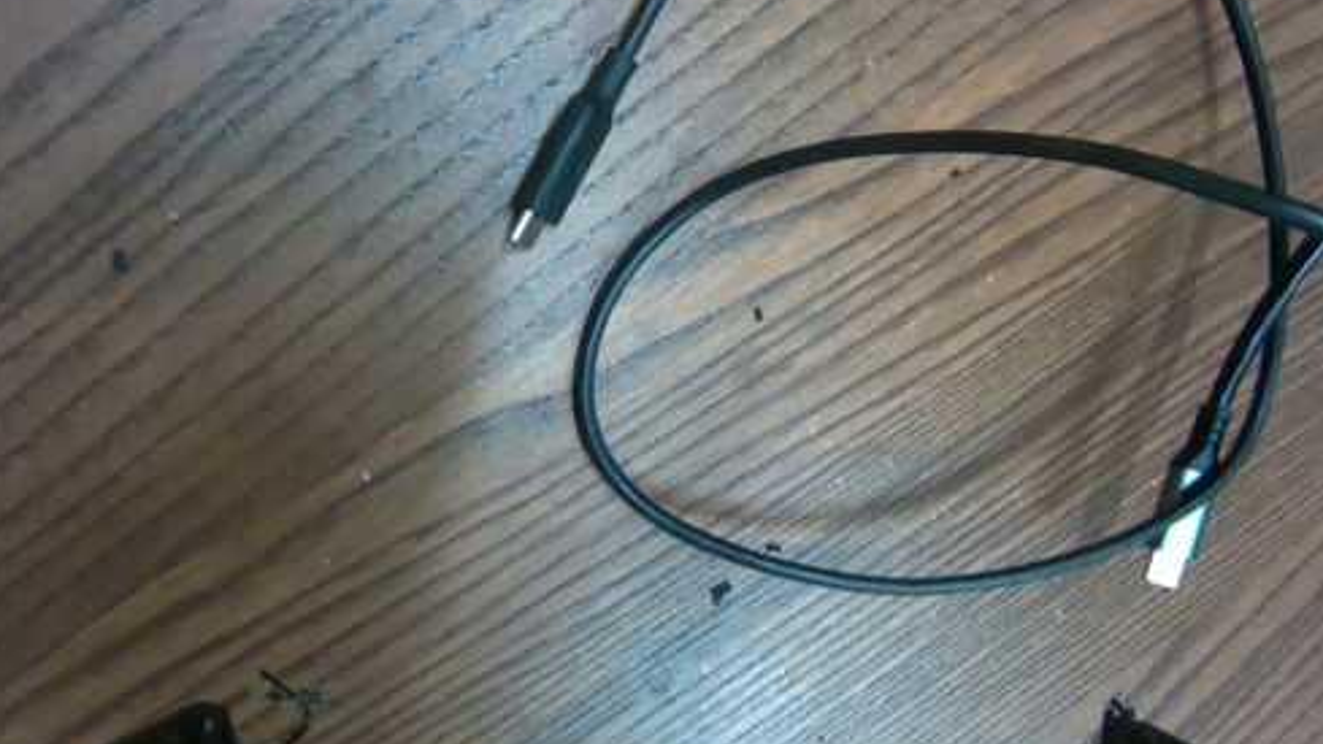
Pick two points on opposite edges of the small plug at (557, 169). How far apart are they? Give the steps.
Physical size ≈ 4.3 cm
Edge pixels: (516, 245), (621, 53)
Size in pixels = √((621 − 516)² + (245 − 53)²) = 219 px
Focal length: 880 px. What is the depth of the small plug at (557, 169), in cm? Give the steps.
Distance = focal length × physical size / size in pixels = 880 × 4.3 / 219 = 17.3 cm
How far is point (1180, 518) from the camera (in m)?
0.23
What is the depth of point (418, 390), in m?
0.18
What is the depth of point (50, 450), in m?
0.16
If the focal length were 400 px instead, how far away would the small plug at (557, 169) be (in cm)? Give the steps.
Distance = focal length × physical size / size in pixels = 400 × 4.3 / 219 = 7.9 cm
